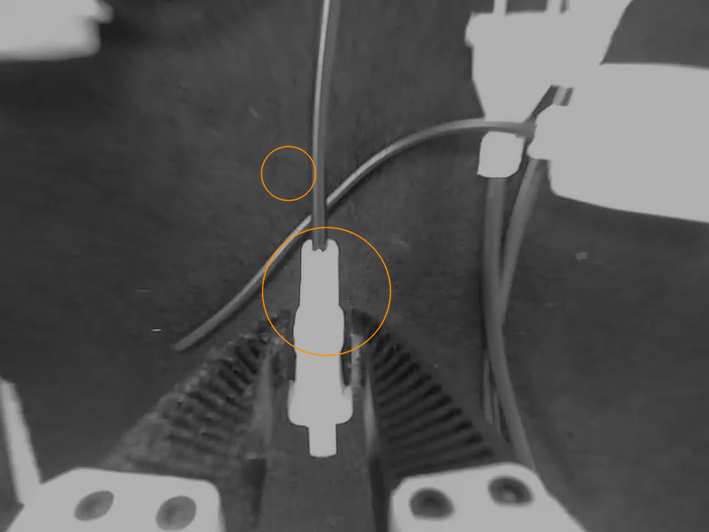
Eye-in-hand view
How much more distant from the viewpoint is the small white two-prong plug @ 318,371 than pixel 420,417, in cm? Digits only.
2.2
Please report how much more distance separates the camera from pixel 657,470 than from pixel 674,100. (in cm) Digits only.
6.8
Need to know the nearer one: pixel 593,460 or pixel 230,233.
pixel 230,233
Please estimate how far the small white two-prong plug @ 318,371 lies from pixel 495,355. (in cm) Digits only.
6.8
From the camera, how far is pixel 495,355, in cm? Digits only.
15.8
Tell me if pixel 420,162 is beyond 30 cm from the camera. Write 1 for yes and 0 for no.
0
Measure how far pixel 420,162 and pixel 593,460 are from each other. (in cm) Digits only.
12.3
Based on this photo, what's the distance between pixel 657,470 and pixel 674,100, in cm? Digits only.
13.4
